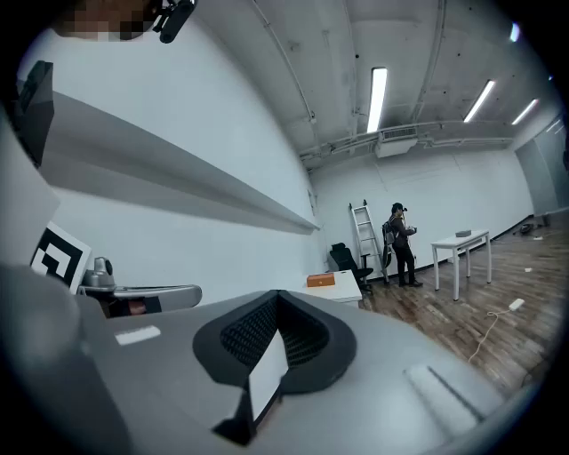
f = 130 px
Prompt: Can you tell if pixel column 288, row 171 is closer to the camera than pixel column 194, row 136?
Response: no

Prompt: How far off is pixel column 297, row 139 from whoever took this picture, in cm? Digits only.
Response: 245

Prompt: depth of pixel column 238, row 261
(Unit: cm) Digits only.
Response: 71

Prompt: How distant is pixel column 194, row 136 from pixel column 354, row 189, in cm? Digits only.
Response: 362

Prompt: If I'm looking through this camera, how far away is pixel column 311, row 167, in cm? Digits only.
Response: 348

